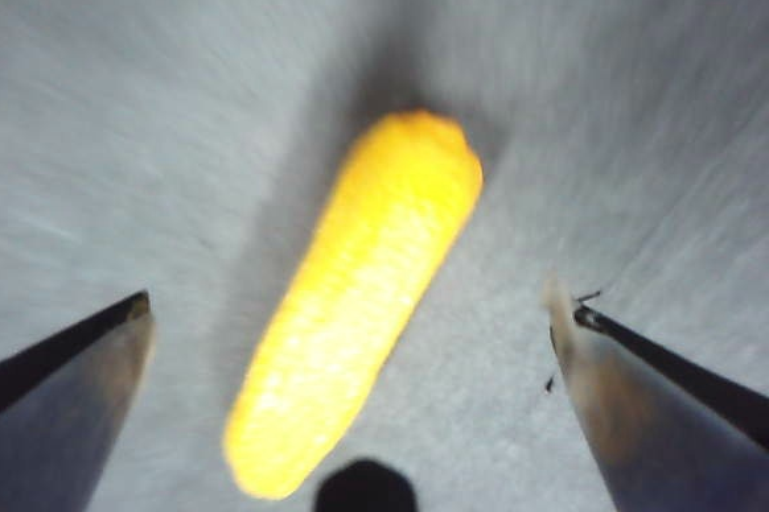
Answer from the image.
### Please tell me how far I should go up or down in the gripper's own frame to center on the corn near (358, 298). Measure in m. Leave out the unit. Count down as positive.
0.020

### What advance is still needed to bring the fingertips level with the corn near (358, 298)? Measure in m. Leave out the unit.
0.037

